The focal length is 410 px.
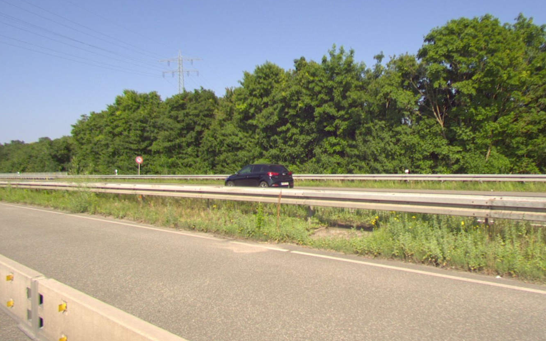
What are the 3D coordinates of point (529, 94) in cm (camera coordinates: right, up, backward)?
(1531, 441, -2326)

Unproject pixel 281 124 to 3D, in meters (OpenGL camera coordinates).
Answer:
(0.74, 3.77, -34.30)

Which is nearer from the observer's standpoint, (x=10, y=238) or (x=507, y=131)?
(x=10, y=238)

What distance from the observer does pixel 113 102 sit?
2038 inches

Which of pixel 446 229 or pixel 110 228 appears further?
pixel 110 228

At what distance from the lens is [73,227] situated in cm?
1191

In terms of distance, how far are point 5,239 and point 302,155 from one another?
23981mm

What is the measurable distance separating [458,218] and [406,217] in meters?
1.26

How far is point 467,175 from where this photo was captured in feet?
65.3

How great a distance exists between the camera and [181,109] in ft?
144

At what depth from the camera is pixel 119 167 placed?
2093 inches

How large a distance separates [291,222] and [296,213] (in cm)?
100

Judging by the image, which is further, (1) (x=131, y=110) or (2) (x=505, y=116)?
(1) (x=131, y=110)

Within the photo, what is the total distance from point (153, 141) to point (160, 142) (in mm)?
4403

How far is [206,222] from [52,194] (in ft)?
38.9

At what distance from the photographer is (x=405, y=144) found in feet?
86.6

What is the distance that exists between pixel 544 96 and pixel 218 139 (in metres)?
27.3

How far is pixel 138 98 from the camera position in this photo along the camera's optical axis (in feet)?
177

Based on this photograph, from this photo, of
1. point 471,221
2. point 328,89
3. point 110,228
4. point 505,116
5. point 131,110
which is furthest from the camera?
point 131,110

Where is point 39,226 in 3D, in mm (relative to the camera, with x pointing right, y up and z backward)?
(-6678, -1541, -12403)

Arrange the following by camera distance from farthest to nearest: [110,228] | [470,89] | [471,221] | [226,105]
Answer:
[226,105] → [470,89] → [110,228] → [471,221]

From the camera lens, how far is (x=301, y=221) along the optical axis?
960cm

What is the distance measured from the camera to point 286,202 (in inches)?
356
